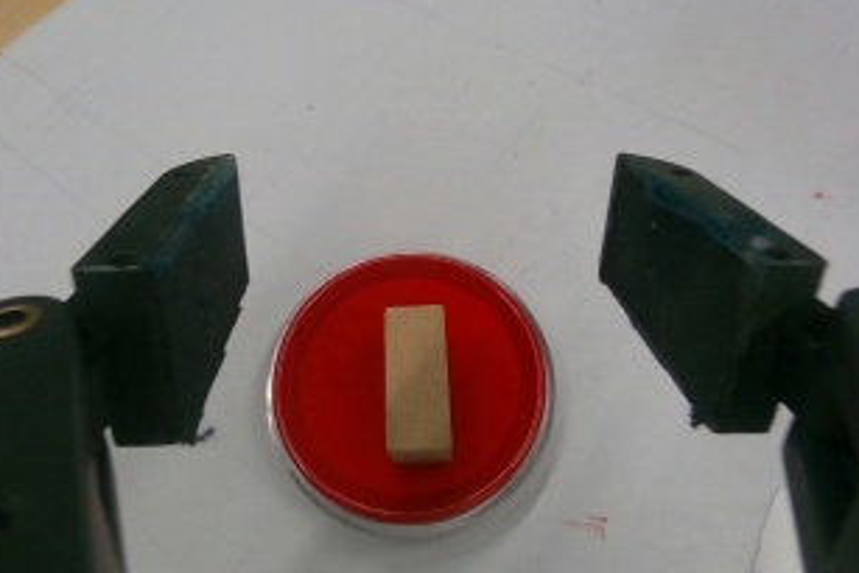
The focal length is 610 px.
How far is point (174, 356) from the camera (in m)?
0.079
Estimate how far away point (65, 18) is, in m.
0.278
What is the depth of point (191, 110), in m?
0.243
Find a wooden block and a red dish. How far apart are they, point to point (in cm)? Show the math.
Wooden block: pixel (418, 401), depth: about 14.2 cm
Red dish: pixel (325, 370), depth: about 17.2 cm
Gap across the image: about 2.5 cm
Depth gap = 17.2 - 14.2 = 3.0 cm
Straight-line distance = sqrt(gap across the image^2 + depth gap^2) = sqrt(2.5^2 + 3.0^2) = 3.9 cm
